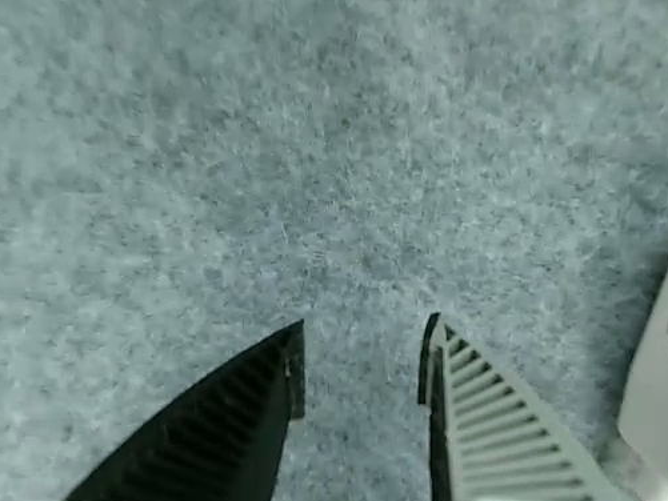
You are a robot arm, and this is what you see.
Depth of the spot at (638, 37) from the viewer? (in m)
I'd say 0.128 meters.
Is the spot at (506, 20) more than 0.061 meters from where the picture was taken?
Yes.
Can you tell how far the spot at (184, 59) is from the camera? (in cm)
It's 14.4 centimeters away.
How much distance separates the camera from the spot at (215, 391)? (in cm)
It's 10.6 centimeters away.
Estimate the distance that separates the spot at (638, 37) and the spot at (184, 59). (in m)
~0.101 meters
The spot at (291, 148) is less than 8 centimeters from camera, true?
No.
